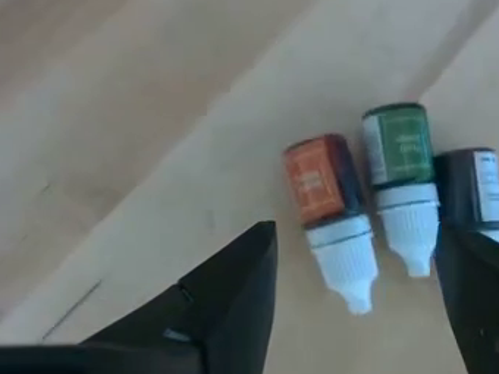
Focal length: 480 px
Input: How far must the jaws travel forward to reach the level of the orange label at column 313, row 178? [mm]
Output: 22
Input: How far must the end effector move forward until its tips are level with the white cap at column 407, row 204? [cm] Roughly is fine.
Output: 2
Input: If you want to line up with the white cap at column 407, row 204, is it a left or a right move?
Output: right
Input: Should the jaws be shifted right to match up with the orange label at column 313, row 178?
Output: no
